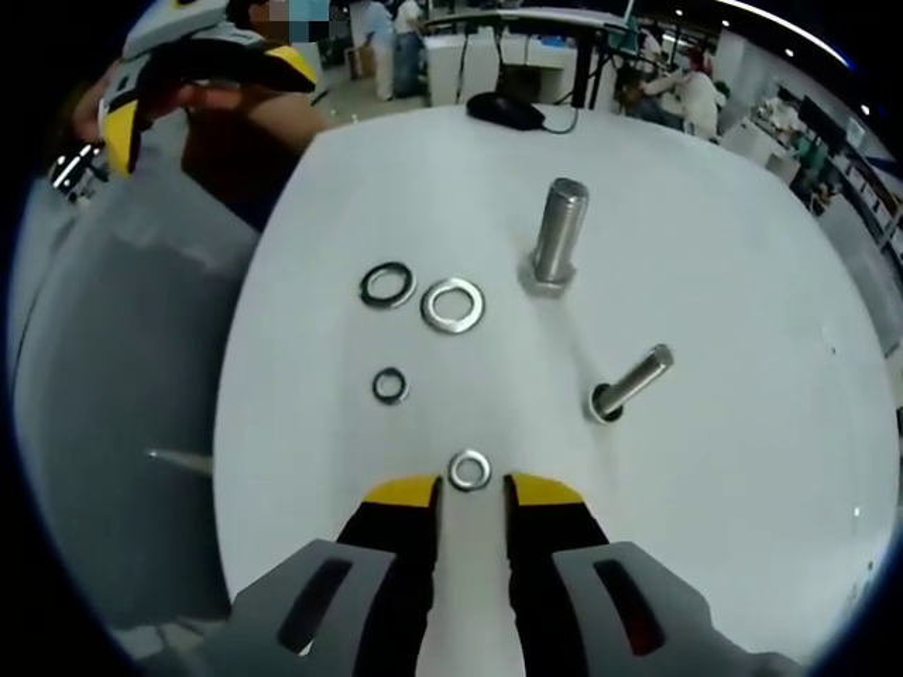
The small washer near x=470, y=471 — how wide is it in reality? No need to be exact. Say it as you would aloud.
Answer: Two centimetres
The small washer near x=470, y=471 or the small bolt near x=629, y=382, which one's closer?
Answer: The small bolt
